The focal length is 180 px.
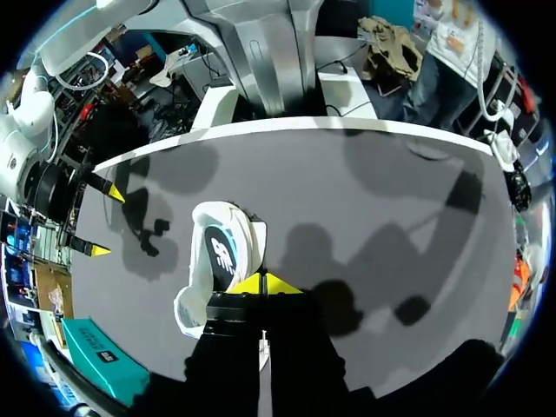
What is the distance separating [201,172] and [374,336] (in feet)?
1.53

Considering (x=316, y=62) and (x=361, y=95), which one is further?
(x=316, y=62)

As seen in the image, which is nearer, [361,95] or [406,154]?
[406,154]

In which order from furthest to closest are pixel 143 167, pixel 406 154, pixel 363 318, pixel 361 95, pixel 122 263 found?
1. pixel 361 95
2. pixel 143 167
3. pixel 122 263
4. pixel 406 154
5. pixel 363 318

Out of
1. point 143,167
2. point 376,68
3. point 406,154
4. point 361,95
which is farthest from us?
point 376,68

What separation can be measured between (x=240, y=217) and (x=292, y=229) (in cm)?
10.0

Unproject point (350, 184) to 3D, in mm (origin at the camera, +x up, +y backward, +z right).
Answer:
(39, -303, 142)

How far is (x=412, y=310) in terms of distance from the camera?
206 mm

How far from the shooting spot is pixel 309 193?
1.029 feet

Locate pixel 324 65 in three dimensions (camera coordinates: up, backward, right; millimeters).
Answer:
(749, -733, 288)

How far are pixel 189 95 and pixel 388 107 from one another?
6.476 ft

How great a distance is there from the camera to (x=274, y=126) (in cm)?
38.6

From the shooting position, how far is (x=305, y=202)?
0.31m

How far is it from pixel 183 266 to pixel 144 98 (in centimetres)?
337.6

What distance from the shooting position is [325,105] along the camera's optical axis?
66.5 centimetres

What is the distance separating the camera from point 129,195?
42.3 centimetres

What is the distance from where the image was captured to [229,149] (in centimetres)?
38.4

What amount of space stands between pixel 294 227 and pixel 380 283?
0.582ft

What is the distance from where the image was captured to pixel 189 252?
1.066 ft

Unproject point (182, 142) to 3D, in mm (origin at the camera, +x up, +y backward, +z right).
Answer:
(177, -442, -242)

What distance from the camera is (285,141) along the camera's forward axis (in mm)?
361

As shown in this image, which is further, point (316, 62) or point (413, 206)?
point (316, 62)

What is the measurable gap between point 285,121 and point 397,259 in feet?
1.20
